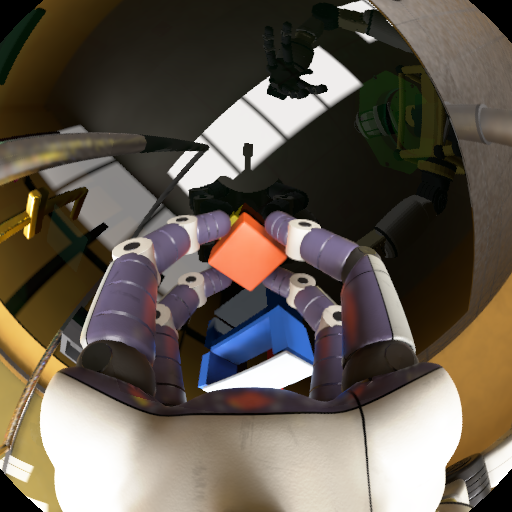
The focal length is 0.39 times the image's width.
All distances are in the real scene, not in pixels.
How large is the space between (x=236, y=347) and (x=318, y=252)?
225 mm

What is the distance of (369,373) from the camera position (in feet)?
0.16

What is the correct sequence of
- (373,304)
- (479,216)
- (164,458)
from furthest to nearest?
(479,216)
(373,304)
(164,458)

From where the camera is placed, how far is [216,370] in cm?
27.5

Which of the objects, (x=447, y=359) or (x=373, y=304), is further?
(x=447, y=359)

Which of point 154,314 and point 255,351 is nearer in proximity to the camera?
point 154,314

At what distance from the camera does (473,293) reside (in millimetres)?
1511

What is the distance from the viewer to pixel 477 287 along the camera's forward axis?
1.47 meters

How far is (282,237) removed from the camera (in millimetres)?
161

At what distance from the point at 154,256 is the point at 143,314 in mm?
54

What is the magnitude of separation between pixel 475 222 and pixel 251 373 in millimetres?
2224

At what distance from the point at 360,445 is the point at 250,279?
0.569ft

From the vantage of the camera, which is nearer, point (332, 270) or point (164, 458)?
point (164, 458)

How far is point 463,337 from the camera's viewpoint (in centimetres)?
195.1

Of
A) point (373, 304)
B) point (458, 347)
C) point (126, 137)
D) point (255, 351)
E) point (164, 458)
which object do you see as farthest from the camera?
point (458, 347)

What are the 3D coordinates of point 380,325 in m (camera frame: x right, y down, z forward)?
(0.045, 0.025, 0.060)

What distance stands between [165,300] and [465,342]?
436.5 cm

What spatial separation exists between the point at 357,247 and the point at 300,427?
0.11 meters

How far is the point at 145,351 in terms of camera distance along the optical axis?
5.9 centimetres

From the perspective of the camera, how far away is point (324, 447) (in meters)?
0.02

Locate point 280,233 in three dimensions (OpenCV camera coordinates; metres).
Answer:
(0.020, -0.018, 0.163)

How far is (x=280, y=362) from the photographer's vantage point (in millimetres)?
192

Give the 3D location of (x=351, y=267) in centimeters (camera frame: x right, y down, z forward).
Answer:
(5.8, 0.7, 11.2)
